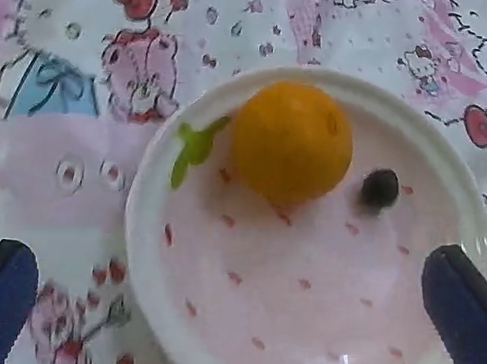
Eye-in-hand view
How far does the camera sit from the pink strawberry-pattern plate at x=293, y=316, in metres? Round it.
Its depth is about 0.23m.
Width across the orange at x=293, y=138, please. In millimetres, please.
Somewhere near 61mm.
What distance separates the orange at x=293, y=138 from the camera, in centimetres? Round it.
Roughly 23cm.
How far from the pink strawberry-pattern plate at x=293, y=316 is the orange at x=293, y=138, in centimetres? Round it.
roughly 9cm
